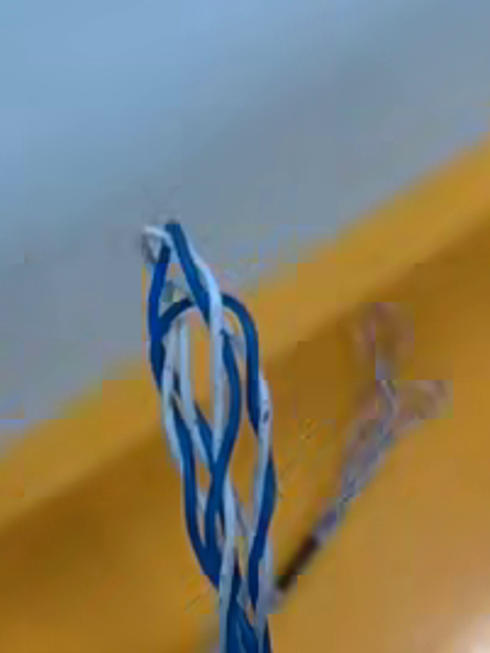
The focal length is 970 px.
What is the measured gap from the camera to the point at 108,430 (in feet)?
0.763

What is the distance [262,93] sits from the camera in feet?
0.998

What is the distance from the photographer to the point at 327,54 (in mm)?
307

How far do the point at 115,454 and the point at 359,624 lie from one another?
11.9 centimetres

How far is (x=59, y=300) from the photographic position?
0.296m

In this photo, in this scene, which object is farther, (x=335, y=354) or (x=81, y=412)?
(x=335, y=354)

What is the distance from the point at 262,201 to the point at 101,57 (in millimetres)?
64

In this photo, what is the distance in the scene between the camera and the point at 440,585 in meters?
0.309

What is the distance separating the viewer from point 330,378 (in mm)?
304

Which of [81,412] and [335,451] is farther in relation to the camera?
[335,451]

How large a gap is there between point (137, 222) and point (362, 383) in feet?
0.281

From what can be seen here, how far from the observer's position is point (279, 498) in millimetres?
302

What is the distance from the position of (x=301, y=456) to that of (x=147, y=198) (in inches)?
3.66

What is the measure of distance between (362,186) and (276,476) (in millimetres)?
95

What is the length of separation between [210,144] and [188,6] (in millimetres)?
42

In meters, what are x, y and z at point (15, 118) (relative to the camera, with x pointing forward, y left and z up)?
(0.294, 0.068, 0.061)

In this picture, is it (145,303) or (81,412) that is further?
(145,303)

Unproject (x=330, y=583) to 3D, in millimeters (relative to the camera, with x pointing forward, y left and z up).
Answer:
(304, -28, -83)

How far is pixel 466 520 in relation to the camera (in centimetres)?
31.0

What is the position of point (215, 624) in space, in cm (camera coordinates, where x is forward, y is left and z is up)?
(29.9, 0.9, -9.5)

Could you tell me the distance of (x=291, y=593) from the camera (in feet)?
0.993
